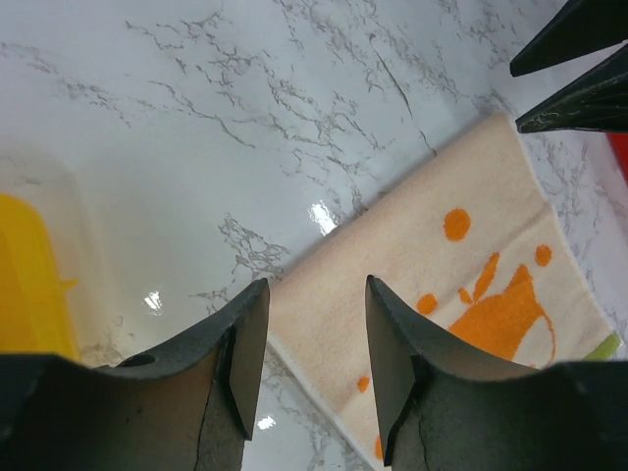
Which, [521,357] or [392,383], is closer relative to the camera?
[392,383]

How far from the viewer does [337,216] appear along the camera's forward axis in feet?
0.876

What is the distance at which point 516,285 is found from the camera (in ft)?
1.056

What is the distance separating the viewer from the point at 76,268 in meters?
0.218

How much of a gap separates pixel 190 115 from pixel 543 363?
1.143ft

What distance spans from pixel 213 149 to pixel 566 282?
1.052 ft

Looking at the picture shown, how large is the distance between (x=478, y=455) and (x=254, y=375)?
76 mm

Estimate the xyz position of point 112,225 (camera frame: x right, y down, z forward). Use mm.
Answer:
(-121, -7, 222)

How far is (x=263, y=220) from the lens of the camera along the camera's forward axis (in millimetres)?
251

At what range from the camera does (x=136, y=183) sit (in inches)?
8.85

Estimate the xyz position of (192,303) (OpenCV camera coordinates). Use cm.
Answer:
(-8.0, 4.2, 24.1)

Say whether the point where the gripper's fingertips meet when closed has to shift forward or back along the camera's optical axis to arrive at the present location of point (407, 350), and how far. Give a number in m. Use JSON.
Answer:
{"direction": "back", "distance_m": 0.069}

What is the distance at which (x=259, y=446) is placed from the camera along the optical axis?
26.4 cm

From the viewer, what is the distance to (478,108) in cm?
29.7

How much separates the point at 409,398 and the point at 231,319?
0.158ft

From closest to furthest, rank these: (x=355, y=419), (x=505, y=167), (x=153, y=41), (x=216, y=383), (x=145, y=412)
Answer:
1. (x=145, y=412)
2. (x=216, y=383)
3. (x=153, y=41)
4. (x=355, y=419)
5. (x=505, y=167)

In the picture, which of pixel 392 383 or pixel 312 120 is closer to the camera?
pixel 392 383

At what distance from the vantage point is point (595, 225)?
34.9cm

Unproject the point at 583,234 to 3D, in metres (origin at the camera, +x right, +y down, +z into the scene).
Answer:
(0.239, -0.003, 0.345)

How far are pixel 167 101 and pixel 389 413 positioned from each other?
0.686 feet

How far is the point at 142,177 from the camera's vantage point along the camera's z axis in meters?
0.225

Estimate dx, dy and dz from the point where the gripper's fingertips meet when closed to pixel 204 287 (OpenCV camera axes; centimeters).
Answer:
(-7.1, 1.4, 9.3)

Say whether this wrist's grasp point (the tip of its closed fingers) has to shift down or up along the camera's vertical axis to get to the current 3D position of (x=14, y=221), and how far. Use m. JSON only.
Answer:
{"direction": "up", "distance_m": 0.025}

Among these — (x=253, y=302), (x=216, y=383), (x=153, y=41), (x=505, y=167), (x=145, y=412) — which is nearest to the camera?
(x=145, y=412)

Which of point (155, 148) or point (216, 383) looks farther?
point (155, 148)

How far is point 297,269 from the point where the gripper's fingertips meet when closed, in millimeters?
113

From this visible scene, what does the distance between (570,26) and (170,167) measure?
265 mm
